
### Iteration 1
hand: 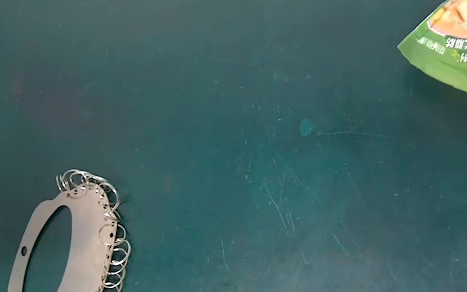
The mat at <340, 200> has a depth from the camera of 11 in.
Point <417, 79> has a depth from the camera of 11 in.
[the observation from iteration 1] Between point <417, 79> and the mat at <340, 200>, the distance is 4 in.

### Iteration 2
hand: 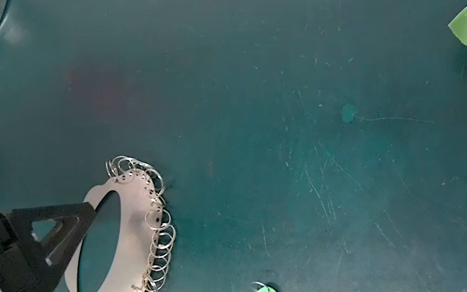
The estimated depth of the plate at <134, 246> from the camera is 15 in.

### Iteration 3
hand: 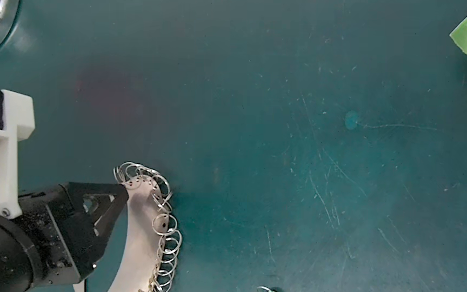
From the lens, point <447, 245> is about 9 in away.
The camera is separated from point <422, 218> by 10 in.
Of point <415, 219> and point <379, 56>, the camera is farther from point <379, 56>.
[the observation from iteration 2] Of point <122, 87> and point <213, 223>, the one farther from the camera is point <122, 87>.
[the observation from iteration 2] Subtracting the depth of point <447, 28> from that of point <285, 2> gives 3 in.

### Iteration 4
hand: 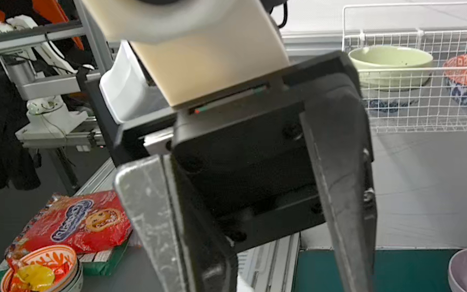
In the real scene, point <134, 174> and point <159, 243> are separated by 1 in, point to point.
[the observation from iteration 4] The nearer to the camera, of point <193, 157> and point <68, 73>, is point <193, 157>.
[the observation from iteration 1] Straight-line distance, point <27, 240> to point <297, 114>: 12 in.
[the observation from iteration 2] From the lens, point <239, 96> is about 14 in away.
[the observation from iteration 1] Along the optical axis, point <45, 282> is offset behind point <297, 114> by 3 in.
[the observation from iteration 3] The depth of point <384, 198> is 11 in.
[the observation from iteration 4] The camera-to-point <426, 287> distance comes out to 24 in.
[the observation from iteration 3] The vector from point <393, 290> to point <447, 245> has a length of 2 in.
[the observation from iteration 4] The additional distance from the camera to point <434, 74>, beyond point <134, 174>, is 13 in.
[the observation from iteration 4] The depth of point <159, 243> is 5 in.
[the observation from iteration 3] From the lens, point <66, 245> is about 12 in away.
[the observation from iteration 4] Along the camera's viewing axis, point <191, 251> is 5 in out.
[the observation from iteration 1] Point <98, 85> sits 17 in from the camera.
